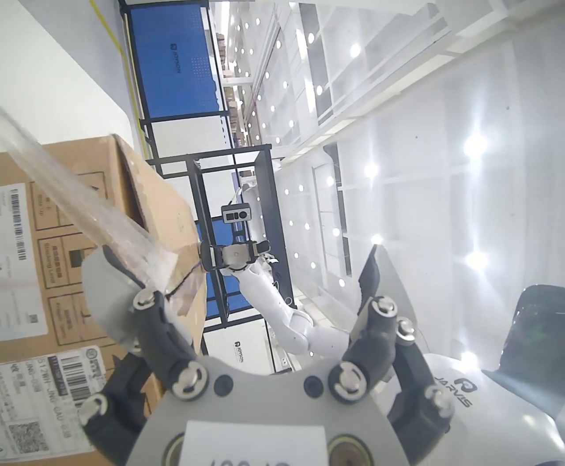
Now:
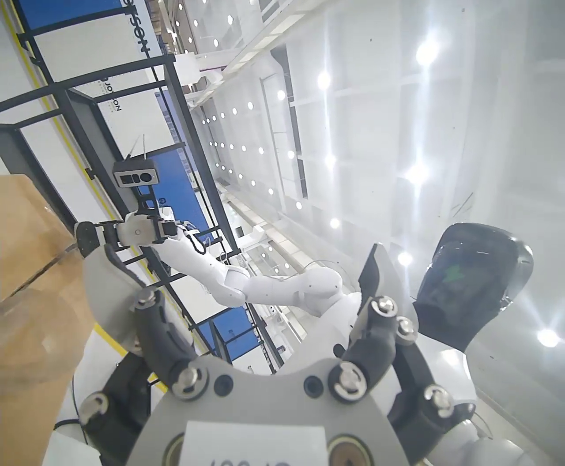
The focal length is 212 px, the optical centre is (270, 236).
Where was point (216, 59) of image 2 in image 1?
[277, 152]
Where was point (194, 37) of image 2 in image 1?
[261, 135]
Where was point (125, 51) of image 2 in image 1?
[214, 142]
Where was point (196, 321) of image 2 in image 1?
hidden
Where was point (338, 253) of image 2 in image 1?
hidden
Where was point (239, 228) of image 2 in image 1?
hidden
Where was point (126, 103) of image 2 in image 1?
[207, 178]
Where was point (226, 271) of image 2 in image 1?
[291, 314]
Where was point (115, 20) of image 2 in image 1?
[211, 120]
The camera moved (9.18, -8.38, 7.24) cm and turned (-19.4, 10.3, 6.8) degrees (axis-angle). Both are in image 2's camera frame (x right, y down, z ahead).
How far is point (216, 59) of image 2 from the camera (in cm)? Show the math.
In image 1: (277, 152)
Lens distortion: too large to triangulate
Depth by eye ~ 484.3 cm
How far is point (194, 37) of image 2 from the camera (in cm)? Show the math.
In image 1: (261, 135)
Lens distortion: too large to triangulate
Depth by eye ~ 506.1 cm
